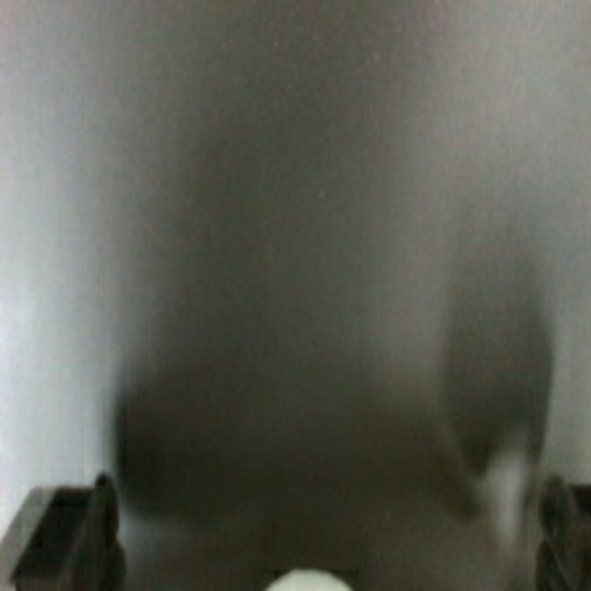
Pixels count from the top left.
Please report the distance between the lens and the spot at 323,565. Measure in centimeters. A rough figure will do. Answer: About 10 cm.
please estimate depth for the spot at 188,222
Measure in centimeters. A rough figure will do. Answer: About 8 cm.
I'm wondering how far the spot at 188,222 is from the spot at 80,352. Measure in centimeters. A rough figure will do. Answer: Straight line: 3 cm.
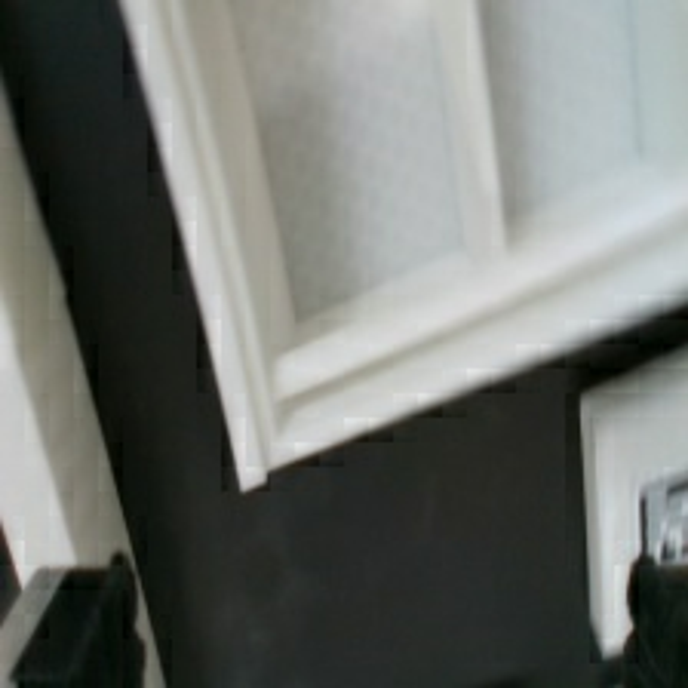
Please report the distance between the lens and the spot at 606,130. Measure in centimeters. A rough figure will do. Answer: About 17 cm.
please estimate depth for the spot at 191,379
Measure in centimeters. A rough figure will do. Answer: About 18 cm.
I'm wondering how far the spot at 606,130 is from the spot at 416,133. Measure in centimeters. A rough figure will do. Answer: Straight line: 6 cm.
